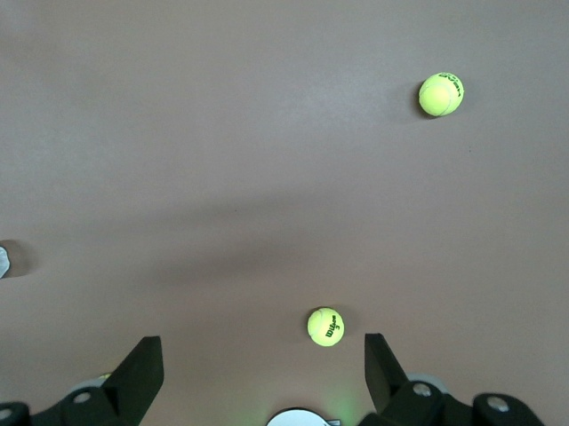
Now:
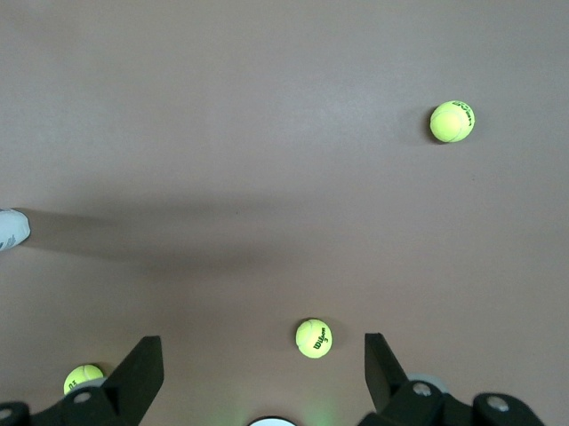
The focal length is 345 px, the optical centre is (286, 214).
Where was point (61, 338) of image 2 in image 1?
[80, 350]
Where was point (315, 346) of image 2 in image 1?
[327, 334]
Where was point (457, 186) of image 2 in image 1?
[454, 160]
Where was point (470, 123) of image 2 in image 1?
[459, 94]
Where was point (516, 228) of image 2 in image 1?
[519, 195]
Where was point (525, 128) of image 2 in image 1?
[518, 92]
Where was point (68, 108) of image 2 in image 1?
[60, 125]
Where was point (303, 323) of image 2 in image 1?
[314, 313]
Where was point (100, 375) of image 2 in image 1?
hidden
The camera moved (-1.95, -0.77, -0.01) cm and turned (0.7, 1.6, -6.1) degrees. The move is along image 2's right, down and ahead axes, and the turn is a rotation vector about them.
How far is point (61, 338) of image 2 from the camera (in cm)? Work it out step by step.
Same point in image 1: (80, 350)
Lens distortion: small
Corrected for the turn = (80, 350) rotated by (-0.7, -1.6, 6.1) degrees = (52, 334)
Disparity in x = 52 - 61 = -9 px, too small to triangulate
Estimated depth ~ 69.2 cm
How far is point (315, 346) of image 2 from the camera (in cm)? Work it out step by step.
Same point in image 1: (327, 334)
Lens distortion: small
Corrected for the turn = (327, 334) rotated by (-0.7, -1.6, 6.1) degrees = (304, 342)
Disparity in x = 304 - 315 = -11 px
Pixels from centre = 304 - 286 = 18 px
Depth = (focal length * move right - pixels from centre * move ahead) / disparity = (345 * (-1.95) - 18 * (-0.01)) / (-11) = (-672.75 - (-0.18)) / (-11) = -672.57 / (-11) = 61.1 cm
